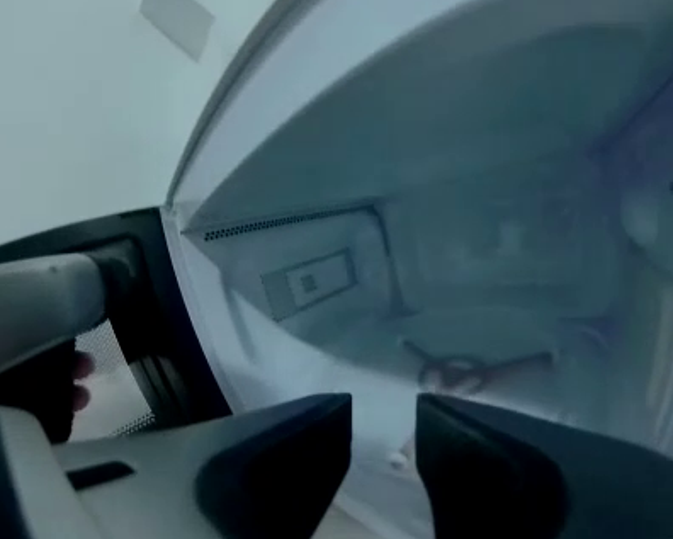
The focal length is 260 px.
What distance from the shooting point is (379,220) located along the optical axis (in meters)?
0.35

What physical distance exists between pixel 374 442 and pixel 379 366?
9.2 centimetres

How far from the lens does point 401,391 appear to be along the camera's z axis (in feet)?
0.64

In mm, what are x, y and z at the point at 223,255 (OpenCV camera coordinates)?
(-99, -12, 220)

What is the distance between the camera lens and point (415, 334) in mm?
287

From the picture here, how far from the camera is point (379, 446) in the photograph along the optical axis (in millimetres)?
149

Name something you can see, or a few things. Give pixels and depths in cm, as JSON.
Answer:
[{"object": "plate", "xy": [510, 363], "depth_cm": 17.8}]

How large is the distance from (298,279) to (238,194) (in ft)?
0.55

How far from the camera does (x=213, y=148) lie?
0.337 feet

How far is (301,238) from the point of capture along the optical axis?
290 millimetres

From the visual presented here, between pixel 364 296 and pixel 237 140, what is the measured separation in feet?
0.98

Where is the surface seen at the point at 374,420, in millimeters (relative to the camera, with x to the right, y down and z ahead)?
(26, 113, 173)

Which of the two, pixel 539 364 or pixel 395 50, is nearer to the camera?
pixel 395 50

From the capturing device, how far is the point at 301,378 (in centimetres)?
25.6

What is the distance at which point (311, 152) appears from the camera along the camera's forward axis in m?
0.10

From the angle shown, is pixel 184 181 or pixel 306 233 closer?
pixel 184 181

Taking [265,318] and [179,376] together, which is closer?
[179,376]

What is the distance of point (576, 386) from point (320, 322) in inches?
10.65
